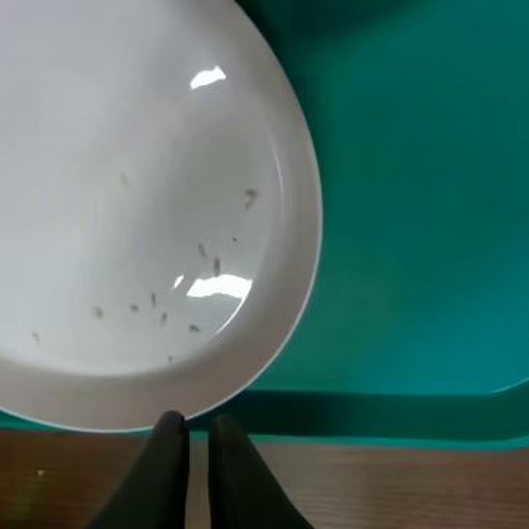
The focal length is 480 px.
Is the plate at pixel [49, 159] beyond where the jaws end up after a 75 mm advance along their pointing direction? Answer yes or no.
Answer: yes
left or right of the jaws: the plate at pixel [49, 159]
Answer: left
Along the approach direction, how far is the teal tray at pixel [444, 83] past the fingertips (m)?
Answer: 0.08 m
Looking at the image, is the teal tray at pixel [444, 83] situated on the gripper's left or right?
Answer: right
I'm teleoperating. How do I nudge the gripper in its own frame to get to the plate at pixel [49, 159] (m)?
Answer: 0.05 m left, then 0.03 m up, then 0.10 m forward
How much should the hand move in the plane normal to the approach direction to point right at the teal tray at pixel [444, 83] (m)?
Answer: 0.07 m right, then 0.06 m up
